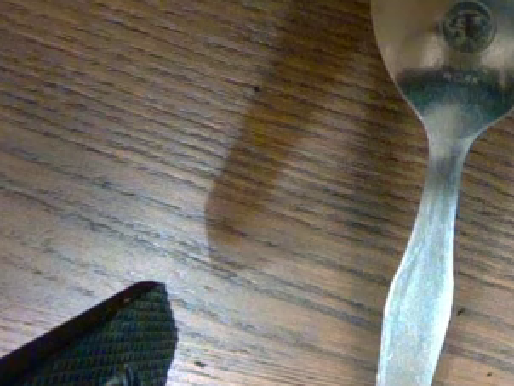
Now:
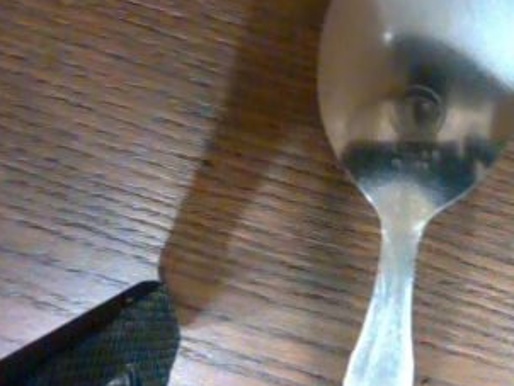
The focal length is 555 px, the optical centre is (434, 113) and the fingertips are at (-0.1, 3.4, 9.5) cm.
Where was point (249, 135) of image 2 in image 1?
[297, 61]
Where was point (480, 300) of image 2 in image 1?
out of view
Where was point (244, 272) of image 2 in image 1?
[288, 199]
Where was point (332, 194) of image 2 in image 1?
[377, 122]
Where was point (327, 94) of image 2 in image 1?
[379, 9]
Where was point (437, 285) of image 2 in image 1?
[476, 216]
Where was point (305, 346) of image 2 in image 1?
[346, 273]
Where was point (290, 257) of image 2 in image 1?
[334, 185]
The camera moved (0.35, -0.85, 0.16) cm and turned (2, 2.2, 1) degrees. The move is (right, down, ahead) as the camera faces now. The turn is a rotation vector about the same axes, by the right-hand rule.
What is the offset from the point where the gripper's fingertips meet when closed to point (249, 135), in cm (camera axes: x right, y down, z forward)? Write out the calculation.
Match in image 1: (297, 61)
Lens distortion: small
Corrected for the turn = (297, 61) rotated by (-2, -2.2, -1) degrees = (274, 83)
Parallax in y = 83 − 135 = -52 px
Pixels from centre = 83 − 113 = -30 px
Depth = (focal length × move down − pixels from centre × move ahead) / parallax = (555 × (-0.85) − (-30) × 0.16) / (-52) = (-471.75 − (-4.8)) / (-52) = -466.95 / (-52) = 9.0 cm
Right of the camera = (x − centre x) × depth / focal length = (249 − 434) × 9.0 / 555 = -3.0 cm
Down from the camera = (y − centre y) × depth / focal length = (135 − 113) × 9.0 / 555 = 0.4 cm
Offset = (right, down, depth) − fingertips = (-3.0, 0.4, 9.0) − (-0.1, 3.4, 9.5) = (-2.9, -3.0, -0.5) cm
Between the fingers? no
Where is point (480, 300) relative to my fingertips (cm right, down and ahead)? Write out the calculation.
Match in image 1: out of view, so can't triangulate
Estimated depth ≈ 9.7 cm
Right of the camera = (x − centre x) × depth / focal length = (480 − 434) × 9.7 / 555 = 0.8 cm
Down from the camera = (y − centre y) × depth / focal length = (300 − 113) × 9.7 / 555 = 3.3 cm
Offset = (right, down, depth) − fingertips = (0.8, 3.3, 9.7) − (-0.1, 3.4, 9.5) = (0.9, -0.1, 0.2) cm
Between the fingers? yes
